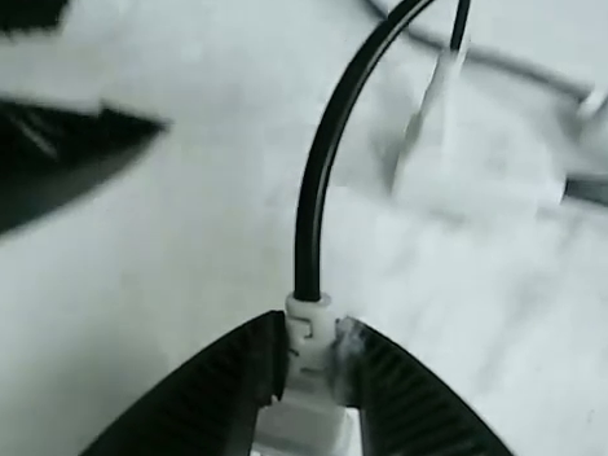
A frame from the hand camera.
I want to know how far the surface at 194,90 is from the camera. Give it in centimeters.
approx. 21.9 centimeters
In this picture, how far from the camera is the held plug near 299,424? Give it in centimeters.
approx. 12.8 centimeters
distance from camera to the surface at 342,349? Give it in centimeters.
approx. 12.2 centimeters
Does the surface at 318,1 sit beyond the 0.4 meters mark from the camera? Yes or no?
no
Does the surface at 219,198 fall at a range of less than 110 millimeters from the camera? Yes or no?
no
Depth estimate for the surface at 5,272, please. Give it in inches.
approx. 7.3 inches
